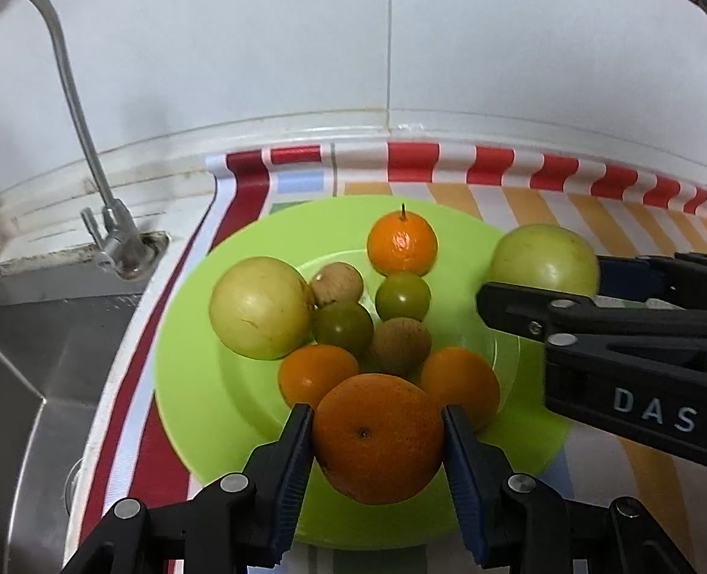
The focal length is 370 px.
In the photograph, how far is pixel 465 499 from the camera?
73 mm

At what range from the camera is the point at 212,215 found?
0.973 ft

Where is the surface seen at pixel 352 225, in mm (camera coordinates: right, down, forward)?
(-1, -41, 247)

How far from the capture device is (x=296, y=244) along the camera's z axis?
23.8 cm

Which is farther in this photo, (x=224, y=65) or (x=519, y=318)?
(x=224, y=65)

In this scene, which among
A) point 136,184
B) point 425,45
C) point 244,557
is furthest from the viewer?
point 136,184

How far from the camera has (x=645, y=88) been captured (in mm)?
241

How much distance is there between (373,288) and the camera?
0.708 ft

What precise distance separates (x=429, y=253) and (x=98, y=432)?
0.701ft

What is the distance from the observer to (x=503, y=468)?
7.6 cm

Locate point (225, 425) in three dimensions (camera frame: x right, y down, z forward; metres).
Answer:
(-0.057, 0.059, 0.147)

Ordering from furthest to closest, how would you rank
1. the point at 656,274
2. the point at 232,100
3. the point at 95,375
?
the point at 232,100 → the point at 95,375 → the point at 656,274

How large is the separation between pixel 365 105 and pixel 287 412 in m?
0.25

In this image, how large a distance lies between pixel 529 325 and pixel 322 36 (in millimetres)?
264

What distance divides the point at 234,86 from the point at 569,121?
0.989 feet

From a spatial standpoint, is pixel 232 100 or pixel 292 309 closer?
pixel 292 309

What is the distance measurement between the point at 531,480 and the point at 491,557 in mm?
21

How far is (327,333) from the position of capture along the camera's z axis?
0.554 ft

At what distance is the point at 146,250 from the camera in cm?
28.4

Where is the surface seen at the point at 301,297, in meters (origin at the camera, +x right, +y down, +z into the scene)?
(-0.023, 0.005, 0.165)

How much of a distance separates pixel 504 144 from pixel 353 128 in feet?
0.43

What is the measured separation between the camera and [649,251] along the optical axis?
0.25 meters
